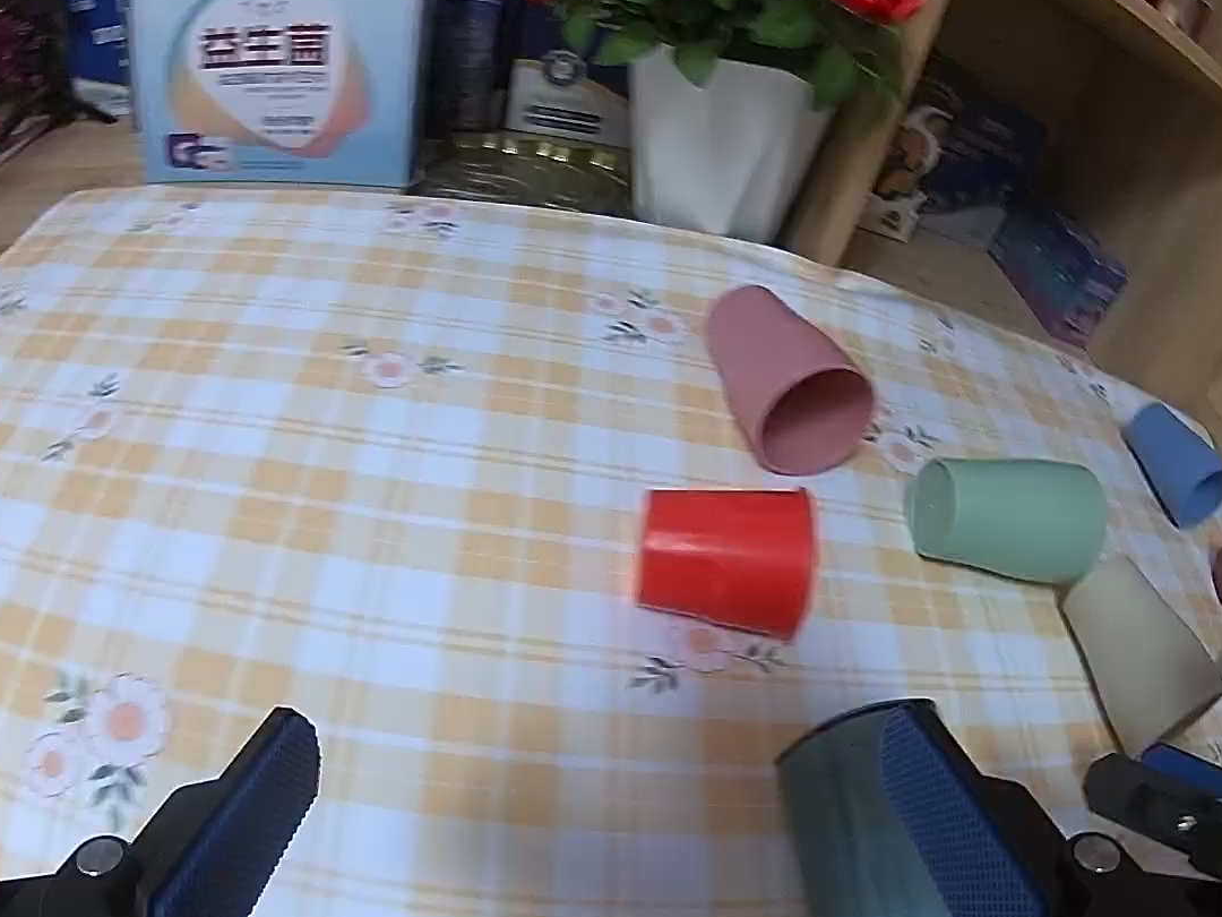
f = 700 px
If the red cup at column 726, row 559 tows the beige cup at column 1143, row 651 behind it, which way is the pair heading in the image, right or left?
Left

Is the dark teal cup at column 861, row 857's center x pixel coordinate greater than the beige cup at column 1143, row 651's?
No

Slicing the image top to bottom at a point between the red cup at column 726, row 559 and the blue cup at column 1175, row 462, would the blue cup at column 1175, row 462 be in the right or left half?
Right

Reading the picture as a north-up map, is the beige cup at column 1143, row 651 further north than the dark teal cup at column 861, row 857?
Yes

